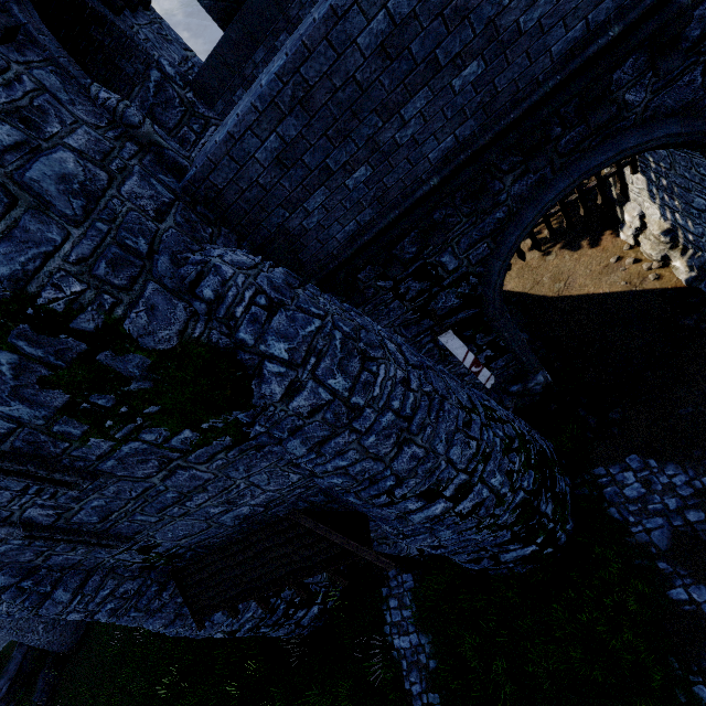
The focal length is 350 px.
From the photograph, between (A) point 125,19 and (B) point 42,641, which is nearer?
(A) point 125,19

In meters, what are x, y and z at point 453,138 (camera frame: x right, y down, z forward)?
(1.48, -3.15, 5.19)

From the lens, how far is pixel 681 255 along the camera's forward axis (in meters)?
10.1

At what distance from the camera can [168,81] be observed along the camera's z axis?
7.04 m

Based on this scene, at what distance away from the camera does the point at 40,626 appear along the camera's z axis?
21.5 m

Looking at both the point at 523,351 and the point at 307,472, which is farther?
the point at 523,351

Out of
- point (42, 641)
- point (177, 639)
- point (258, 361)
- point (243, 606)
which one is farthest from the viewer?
point (42, 641)

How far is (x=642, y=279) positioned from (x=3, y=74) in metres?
15.0

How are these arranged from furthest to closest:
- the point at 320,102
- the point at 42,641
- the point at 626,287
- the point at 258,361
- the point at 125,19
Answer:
the point at 42,641 > the point at 626,287 > the point at 125,19 > the point at 320,102 > the point at 258,361

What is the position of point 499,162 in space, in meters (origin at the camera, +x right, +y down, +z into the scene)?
(2.49, -3.24, 6.02)

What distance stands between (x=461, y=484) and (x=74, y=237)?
263 inches

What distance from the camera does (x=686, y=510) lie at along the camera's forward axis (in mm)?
8039

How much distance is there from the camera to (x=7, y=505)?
5605 mm

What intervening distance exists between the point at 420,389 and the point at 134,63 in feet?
26.9

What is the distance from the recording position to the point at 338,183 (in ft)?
17.8

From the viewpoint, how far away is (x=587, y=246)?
13.1 m

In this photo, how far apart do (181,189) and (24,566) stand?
342 inches

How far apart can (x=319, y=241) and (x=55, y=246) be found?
373 cm

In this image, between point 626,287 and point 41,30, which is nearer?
point 41,30

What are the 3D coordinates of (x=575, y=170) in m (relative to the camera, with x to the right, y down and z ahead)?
(3.85, -3.17, 6.12)

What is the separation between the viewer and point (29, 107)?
3.72 metres

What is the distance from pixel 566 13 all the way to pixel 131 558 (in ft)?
40.7

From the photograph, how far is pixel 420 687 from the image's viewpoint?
9.67 meters
